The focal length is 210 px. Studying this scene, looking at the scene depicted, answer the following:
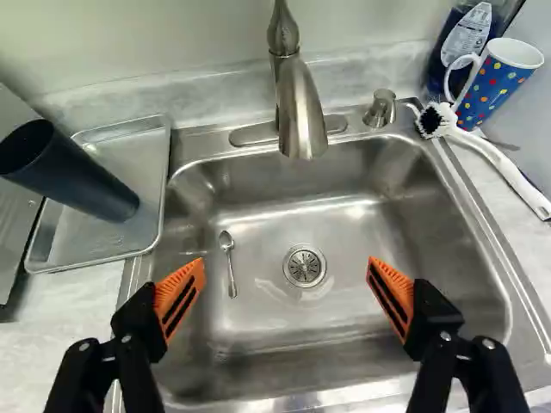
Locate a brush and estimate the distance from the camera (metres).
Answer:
[491, 155], 0.382 metres

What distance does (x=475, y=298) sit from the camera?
0.330 meters

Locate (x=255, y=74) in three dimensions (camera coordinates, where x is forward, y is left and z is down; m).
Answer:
(0.419, 0.058, -0.286)

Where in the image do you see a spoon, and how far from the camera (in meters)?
[228, 263], 0.546 meters

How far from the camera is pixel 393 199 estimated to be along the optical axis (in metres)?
0.541

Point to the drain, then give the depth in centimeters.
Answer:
(306, 267), 54.0 centimeters

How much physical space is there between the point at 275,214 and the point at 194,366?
0.377 m

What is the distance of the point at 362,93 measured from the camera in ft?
1.568

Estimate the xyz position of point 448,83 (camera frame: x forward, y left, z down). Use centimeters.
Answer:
(40.0, -32.8, -26.1)

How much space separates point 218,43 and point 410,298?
49.6 cm

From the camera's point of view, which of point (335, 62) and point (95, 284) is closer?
point (95, 284)

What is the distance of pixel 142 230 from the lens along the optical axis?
36.3 cm

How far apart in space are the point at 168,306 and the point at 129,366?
0.126 feet

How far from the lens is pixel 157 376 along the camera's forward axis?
0.284 metres

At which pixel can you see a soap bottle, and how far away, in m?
[461,39], 0.353 m

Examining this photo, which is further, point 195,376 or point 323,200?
point 323,200

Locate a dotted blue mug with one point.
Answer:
(494, 87)

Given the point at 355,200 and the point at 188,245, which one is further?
the point at 355,200

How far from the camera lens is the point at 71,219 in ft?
1.259

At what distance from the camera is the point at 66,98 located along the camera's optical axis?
1.328 feet

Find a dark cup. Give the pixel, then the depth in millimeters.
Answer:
(74, 176), 270 millimeters

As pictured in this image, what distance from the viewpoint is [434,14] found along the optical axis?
383 millimetres

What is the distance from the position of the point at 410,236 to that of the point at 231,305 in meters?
0.468
